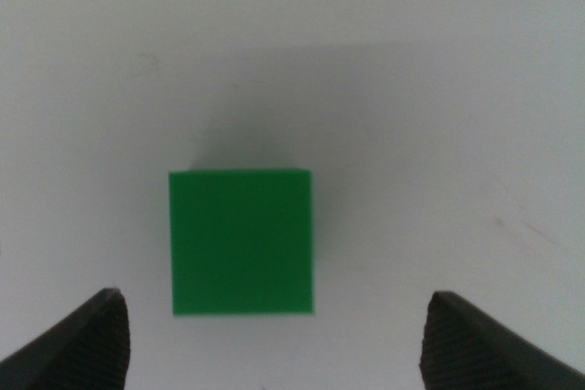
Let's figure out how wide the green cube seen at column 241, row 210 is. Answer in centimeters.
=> 5.2 cm
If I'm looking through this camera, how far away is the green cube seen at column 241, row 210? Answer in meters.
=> 0.174 m
